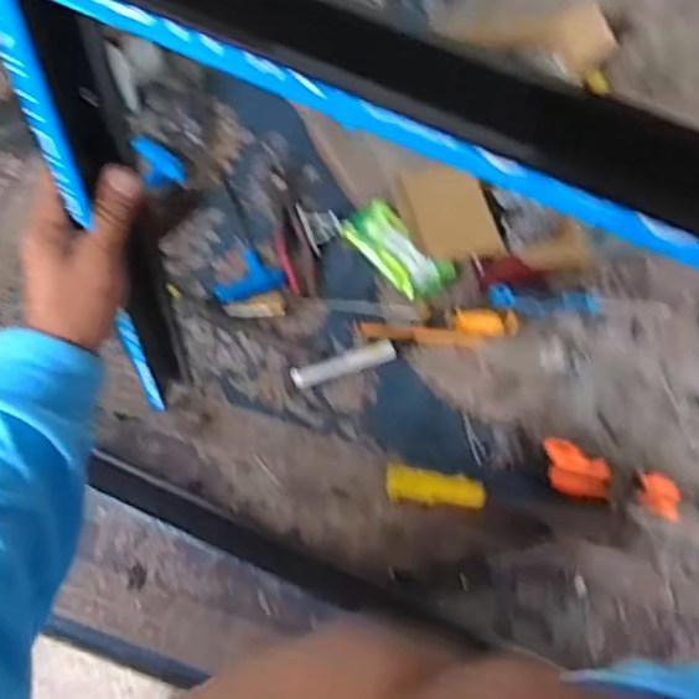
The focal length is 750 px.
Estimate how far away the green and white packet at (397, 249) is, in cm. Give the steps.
Opposite edges: (354, 212), (441, 291)
Actual size across the view ≈ 14.0 cm
Apparent size = √((441 − 354)² + (291 − 212)²) = 118 px
Distance from the camera = focal length × actual size ÷ apparent size = 750 × 14.0 ÷ 118 = 89.0 cm
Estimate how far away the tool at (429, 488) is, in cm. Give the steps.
Opposite edges: (385, 480), (486, 495)
Actual size across the view ≈ 10.4 cm
Apparent size = √((486 − 385)² + (495 − 480)²) = 102 px
Distance from the camera = focal length × actual size ÷ apparent size = 750 × 10.4 ÷ 102 = 76.5 cm
